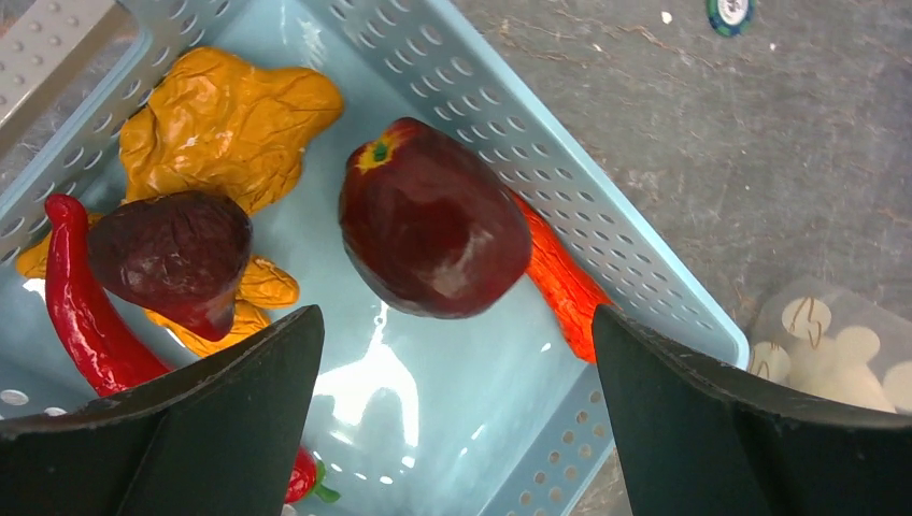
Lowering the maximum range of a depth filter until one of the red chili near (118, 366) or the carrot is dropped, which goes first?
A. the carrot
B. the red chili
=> A
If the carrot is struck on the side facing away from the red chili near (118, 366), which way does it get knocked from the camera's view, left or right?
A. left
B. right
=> A
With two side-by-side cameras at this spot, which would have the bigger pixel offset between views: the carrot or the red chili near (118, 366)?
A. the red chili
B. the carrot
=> A
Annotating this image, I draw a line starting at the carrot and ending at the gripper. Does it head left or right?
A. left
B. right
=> A
